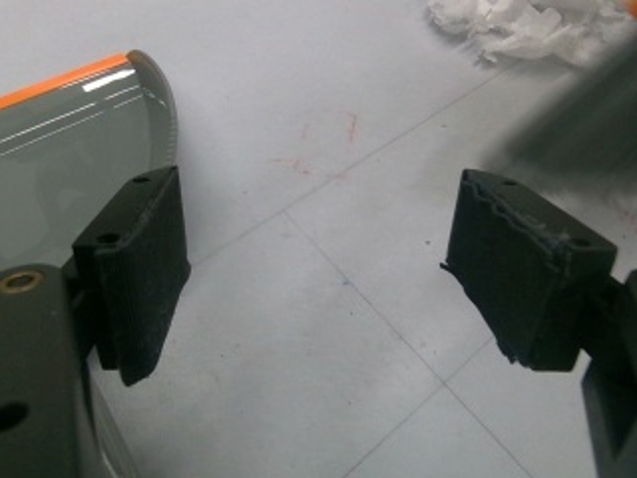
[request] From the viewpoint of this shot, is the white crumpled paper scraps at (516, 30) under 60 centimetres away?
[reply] yes
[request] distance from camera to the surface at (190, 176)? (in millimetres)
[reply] 195
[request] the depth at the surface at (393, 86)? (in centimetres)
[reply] 23.4
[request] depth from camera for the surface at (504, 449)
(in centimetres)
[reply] 14.3
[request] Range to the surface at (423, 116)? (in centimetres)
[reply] 22.3
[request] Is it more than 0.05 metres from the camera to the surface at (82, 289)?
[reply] yes
